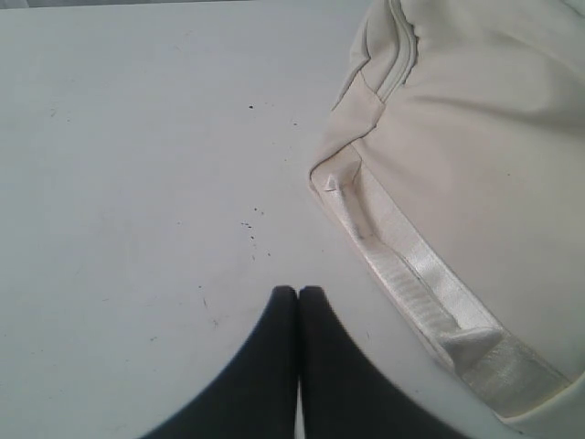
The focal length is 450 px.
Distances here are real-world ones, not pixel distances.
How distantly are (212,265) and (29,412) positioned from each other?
0.396 feet

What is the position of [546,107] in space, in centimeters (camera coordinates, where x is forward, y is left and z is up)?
(21.3, -11.9, 4.3)

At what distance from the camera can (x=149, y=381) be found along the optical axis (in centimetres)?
23.6

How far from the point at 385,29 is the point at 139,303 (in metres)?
0.232

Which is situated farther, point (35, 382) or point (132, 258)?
point (132, 258)

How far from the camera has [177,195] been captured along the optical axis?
34.6cm

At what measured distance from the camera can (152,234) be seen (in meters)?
0.315

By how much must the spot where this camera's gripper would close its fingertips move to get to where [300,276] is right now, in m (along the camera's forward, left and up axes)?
(0.164, -0.004, -0.017)

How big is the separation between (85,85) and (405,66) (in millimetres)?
348

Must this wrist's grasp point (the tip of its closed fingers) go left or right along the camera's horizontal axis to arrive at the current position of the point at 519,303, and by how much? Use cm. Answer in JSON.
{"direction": "right", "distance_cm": 10.2}

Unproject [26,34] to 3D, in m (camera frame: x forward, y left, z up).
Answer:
(0.597, 0.347, 0.217)

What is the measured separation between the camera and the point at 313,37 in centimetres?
55.5

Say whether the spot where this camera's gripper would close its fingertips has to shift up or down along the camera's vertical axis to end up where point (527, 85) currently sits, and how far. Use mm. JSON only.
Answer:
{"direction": "up", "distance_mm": 87}

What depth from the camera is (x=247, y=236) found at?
31.1 centimetres

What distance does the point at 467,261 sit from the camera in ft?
0.752

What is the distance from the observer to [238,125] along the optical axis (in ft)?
1.364

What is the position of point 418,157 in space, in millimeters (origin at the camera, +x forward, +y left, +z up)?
(276, -78, 26)

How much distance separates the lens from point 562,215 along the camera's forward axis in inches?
8.11

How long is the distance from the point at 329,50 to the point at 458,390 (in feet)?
1.322

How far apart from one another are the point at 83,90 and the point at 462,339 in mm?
437

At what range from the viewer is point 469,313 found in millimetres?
221

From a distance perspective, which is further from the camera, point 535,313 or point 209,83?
point 209,83

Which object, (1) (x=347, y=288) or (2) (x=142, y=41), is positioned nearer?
(1) (x=347, y=288)

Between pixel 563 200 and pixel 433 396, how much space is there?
0.113 m

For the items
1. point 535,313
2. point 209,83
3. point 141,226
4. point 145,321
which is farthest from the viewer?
point 209,83

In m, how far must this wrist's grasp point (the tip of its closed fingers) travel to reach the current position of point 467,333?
0.129

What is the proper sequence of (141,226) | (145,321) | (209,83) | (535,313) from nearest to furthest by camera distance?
1. (535,313)
2. (145,321)
3. (141,226)
4. (209,83)
